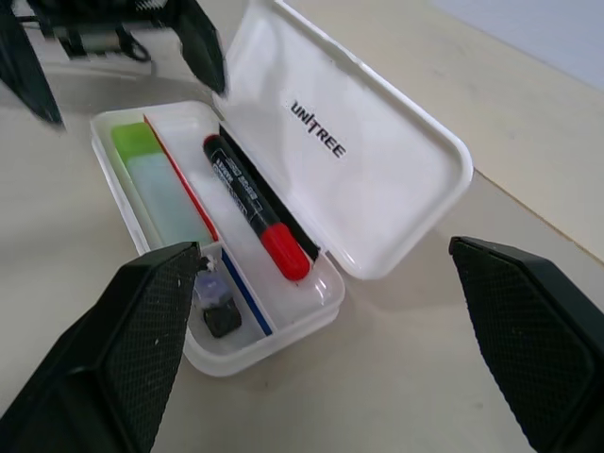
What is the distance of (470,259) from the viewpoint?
0.092 metres

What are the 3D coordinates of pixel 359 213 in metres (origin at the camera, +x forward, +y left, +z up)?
(0.203, -0.034, 0.007)

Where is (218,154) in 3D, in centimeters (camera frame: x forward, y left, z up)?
(24.9, 5.3, 4.8)

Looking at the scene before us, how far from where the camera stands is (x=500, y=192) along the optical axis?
0.337 metres

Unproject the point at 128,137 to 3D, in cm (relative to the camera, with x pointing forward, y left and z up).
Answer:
(25.2, 11.5, 6.0)

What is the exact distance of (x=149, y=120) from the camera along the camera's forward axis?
0.269 metres

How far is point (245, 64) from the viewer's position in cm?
27.5

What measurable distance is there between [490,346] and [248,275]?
14.7 centimetres

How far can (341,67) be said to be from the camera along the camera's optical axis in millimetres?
216

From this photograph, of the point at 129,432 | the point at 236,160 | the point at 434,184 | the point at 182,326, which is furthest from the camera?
the point at 236,160

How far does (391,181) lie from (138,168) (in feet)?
0.526

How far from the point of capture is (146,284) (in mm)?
70

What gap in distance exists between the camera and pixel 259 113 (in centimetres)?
26.7

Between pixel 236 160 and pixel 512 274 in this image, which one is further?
pixel 236 160

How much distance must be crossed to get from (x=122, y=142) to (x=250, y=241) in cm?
11.3

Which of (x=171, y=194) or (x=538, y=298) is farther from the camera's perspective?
(x=171, y=194)

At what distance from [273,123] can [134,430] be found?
22.2 cm

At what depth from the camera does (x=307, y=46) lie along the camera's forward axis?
23.7 centimetres

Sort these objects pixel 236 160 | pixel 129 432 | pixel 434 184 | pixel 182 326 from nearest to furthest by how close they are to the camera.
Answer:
pixel 129 432, pixel 182 326, pixel 434 184, pixel 236 160

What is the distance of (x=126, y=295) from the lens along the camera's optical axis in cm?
6.7

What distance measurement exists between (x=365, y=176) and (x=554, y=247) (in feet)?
0.659

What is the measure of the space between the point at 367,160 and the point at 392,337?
0.097 meters

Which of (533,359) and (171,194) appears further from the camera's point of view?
(171,194)
